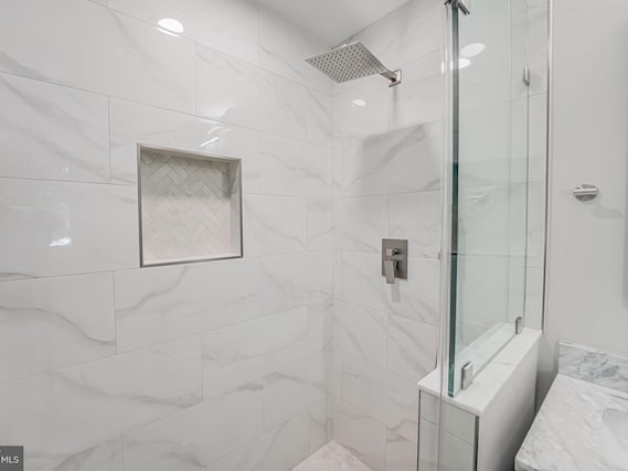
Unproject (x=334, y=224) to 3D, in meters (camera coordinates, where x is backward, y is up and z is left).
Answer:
(-1.70, 0.06, -0.12)

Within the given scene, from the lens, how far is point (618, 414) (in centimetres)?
87

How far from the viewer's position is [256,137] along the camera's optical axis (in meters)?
1.32

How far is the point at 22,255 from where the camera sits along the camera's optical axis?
79cm

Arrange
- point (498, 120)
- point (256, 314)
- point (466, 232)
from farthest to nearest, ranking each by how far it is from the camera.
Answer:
point (256, 314) > point (498, 120) > point (466, 232)

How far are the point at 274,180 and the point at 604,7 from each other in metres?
1.29

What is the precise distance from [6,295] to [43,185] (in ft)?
1.05

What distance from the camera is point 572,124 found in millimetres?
1055

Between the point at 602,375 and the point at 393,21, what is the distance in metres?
1.64

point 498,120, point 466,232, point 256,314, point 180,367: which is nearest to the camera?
point 466,232

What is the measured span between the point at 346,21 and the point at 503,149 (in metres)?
1.06

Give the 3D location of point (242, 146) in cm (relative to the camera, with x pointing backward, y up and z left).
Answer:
(-127, 39, 32)

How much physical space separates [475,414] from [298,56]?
1.62 metres

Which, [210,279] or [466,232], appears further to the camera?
[210,279]

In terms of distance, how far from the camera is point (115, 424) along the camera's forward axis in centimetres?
95

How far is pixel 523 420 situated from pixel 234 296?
1128 mm

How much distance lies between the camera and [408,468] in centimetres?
138

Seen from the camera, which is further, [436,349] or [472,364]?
[436,349]

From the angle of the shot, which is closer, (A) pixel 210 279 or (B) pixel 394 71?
(A) pixel 210 279

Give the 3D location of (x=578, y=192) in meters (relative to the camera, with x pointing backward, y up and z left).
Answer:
(-1.03, 0.15, -0.89)

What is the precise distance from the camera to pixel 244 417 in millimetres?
1307

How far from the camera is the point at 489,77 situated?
2.79ft

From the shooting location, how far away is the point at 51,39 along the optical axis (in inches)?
32.1
